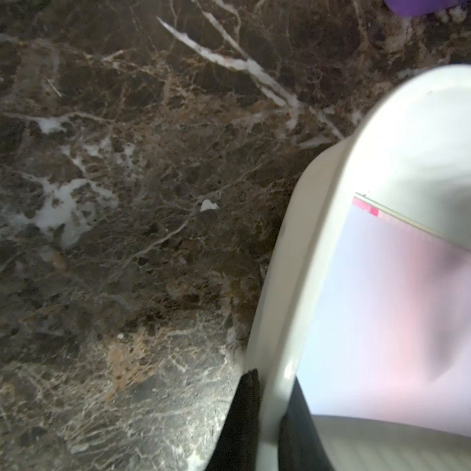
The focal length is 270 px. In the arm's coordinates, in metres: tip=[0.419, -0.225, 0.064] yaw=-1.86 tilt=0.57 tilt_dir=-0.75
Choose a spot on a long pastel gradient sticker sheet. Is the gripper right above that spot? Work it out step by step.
Long pastel gradient sticker sheet: at (425, 321)
Going straight down, the gripper lands at: (238, 338)
Error right in the picture ≈ 0.101 m
Error up in the picture ≈ 0.006 m
Picture right, in the arm's axes = (cos(yaw), sin(yaw)) = (cos(-1.86), sin(-1.86)) = (-0.285, -0.958)
Picture up, in the arm's axes = (-sin(yaw), cos(yaw)) = (0.958, -0.285)
Move = error right · picture right + error up · picture up = 0.101 · (-0.285, -0.958) + 0.006 · (0.958, -0.285) = (-0.023, -0.098) m
Goal = tip + move = (0.419, -0.225) + (-0.023, -0.098) = (0.396, -0.323) m
Distance to move = √((-0.023)² + (-0.098)²) = 0.101 m
Lined up (within 0.02 m)? 0.101 ≥ 0.02, so no
